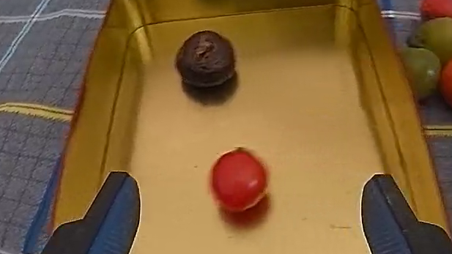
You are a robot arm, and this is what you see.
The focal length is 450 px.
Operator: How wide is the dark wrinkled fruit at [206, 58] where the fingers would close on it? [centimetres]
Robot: 4.0 cm
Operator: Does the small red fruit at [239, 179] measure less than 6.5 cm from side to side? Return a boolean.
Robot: true
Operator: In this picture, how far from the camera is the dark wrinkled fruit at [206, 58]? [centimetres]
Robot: 29.2 cm
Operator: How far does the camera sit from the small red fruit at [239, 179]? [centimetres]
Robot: 22.3 cm
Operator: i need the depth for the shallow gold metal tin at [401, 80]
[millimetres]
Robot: 232 mm
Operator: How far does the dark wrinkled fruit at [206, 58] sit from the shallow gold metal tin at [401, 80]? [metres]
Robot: 0.125 m
